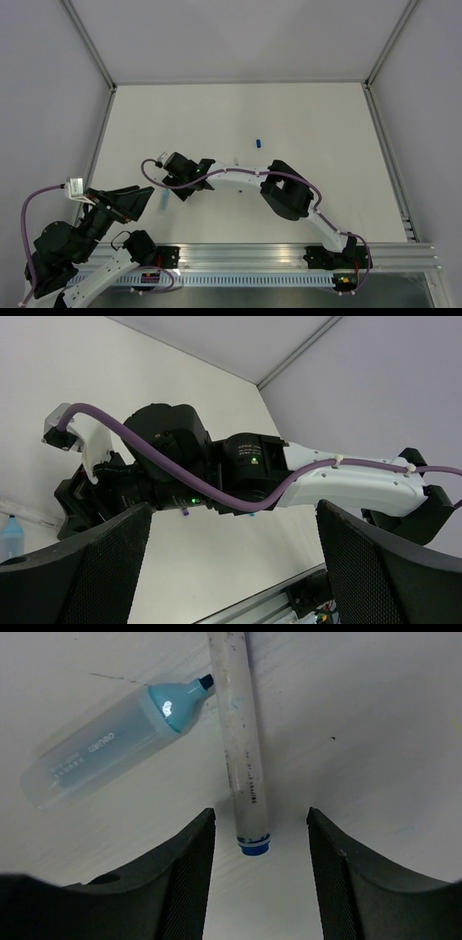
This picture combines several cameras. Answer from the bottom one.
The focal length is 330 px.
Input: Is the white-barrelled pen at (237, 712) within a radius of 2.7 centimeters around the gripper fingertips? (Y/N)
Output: N.
